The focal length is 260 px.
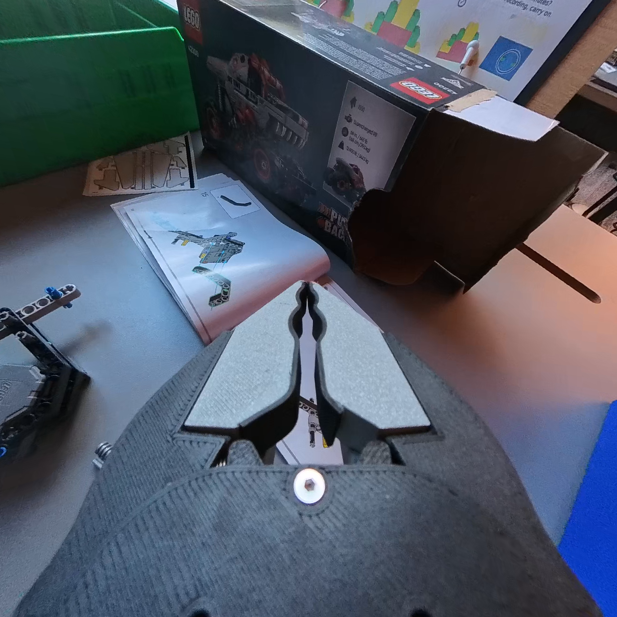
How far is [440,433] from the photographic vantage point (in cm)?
6.3

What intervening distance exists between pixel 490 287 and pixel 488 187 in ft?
0.395

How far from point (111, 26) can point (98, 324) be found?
0.457 meters

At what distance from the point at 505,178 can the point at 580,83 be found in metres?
0.116

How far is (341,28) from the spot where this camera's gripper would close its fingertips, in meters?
0.225

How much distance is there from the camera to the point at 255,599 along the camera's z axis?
0.037m

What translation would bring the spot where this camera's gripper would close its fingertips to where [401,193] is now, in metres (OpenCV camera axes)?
(0.090, -0.096, 0.095)

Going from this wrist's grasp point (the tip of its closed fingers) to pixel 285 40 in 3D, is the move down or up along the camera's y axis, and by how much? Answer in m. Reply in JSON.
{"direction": "up", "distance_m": 0.174}

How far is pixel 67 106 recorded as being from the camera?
0.801 feet

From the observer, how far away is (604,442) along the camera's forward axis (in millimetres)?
201

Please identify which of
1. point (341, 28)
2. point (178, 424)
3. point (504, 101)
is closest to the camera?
point (178, 424)

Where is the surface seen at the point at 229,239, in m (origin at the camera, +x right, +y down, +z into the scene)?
(-0.075, -0.065, 0.246)

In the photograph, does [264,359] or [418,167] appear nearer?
[264,359]

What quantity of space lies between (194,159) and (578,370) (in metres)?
0.470

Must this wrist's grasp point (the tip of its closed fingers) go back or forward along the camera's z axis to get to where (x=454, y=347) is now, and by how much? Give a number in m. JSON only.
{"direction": "forward", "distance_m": 0.083}

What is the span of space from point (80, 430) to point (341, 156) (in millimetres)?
261

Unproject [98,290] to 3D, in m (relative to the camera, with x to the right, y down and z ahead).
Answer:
(-0.173, -0.015, 0.213)

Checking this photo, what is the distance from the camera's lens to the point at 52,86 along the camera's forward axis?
228mm

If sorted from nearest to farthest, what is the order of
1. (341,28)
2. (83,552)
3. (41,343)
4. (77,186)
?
1. (83,552)
2. (41,343)
3. (341,28)
4. (77,186)

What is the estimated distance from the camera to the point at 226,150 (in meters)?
0.305

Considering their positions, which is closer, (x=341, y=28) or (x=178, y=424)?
(x=178, y=424)

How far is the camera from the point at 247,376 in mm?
78

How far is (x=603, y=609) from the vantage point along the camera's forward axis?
12.5cm

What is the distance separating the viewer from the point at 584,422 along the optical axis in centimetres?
21.6

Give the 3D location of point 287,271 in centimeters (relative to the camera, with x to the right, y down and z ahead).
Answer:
(-1.8, -3.2, 22.0)

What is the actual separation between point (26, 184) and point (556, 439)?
0.535 m
